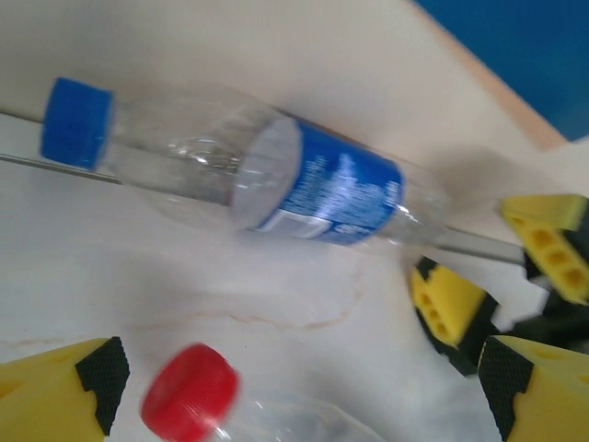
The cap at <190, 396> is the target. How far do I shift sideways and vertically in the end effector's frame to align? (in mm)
36mm to the left and 32mm down
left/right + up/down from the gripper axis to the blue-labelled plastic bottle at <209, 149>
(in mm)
41mm to the left and 30mm up
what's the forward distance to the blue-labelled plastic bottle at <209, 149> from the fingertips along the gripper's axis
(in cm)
roughly 9.1cm
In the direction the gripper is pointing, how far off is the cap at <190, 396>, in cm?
roughly 1.3cm
